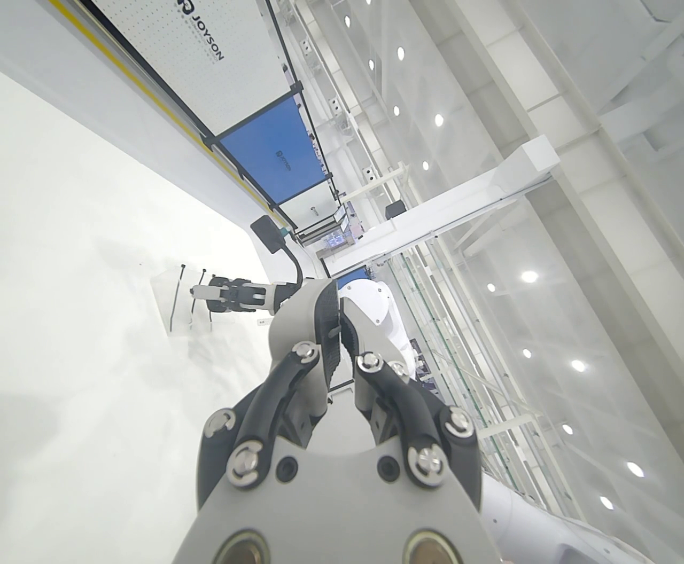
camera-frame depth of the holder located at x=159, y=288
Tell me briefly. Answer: Maybe 0.3m.
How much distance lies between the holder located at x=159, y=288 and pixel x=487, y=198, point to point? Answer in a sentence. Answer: I'd say 3.0m.
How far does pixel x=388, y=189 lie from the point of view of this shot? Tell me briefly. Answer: 4.2m or so.
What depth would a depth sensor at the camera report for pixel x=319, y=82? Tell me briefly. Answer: Somewhere near 3.8m.
